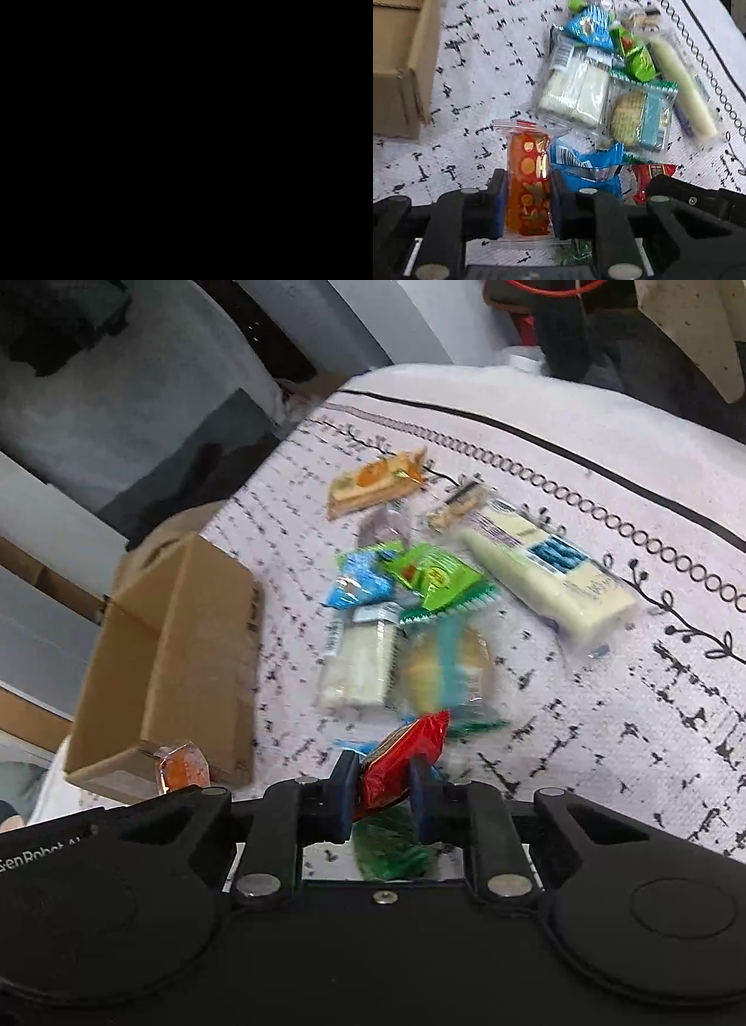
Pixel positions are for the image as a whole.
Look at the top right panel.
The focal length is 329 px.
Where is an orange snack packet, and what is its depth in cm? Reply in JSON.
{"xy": [528, 179], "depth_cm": 13.1}
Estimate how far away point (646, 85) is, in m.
0.271
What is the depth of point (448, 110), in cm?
25.0
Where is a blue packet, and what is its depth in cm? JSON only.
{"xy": [588, 161], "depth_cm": 23.2}
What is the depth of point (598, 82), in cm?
25.9
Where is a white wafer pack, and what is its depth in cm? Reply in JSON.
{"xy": [577, 82], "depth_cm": 25.2}
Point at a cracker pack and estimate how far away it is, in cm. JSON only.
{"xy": [641, 110], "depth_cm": 25.6}
